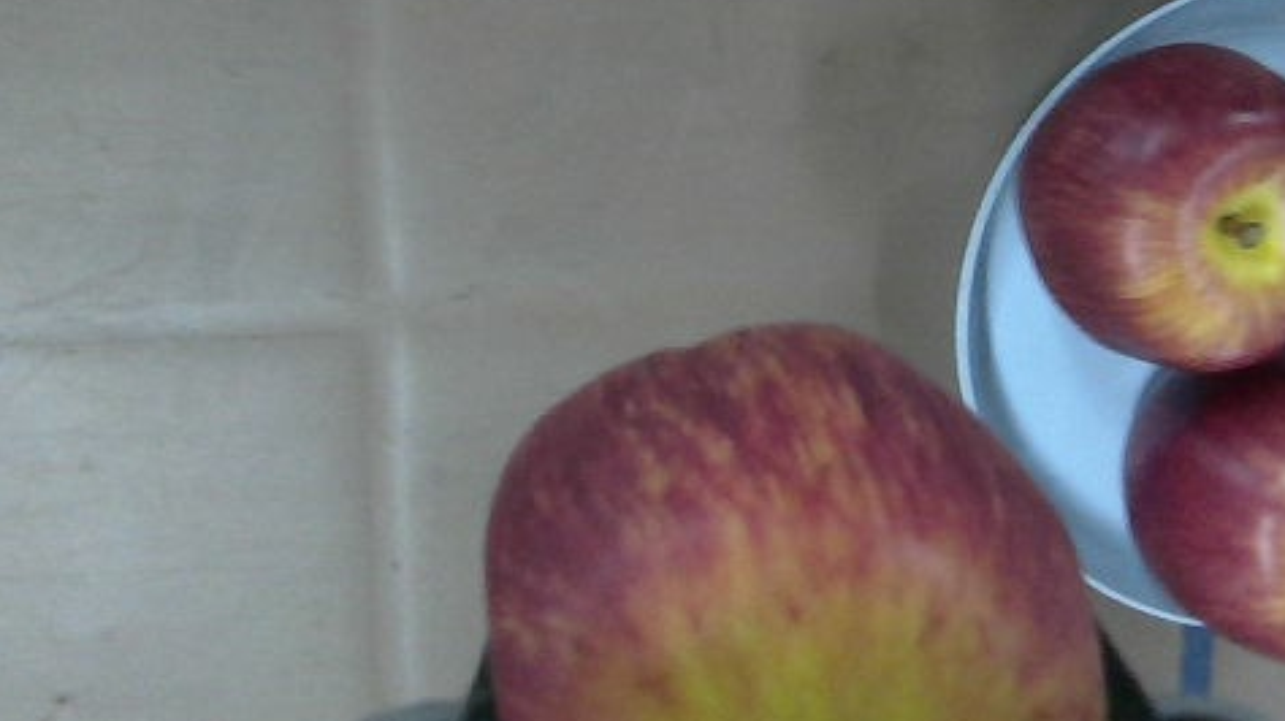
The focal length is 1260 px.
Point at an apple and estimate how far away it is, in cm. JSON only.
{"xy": [790, 603], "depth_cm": 12.0}
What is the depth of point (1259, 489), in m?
0.299
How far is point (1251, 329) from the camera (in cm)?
28.3
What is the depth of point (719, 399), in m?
0.138
